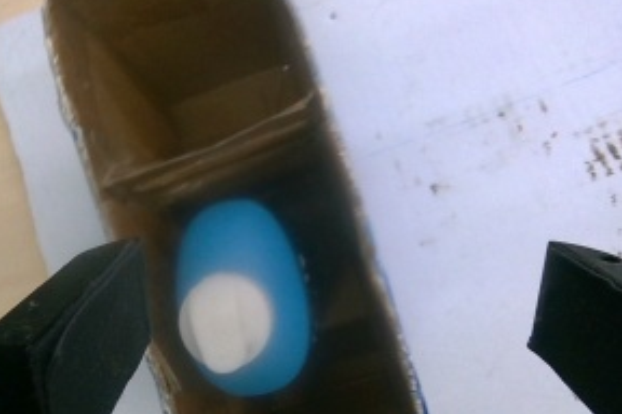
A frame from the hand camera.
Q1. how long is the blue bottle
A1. About 8.0 cm, I think.

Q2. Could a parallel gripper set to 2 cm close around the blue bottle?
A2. No.

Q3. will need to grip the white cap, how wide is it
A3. That'd be about 3.2 cm.

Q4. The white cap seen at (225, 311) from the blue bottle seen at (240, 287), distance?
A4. Somewhere around 1.0 cm.

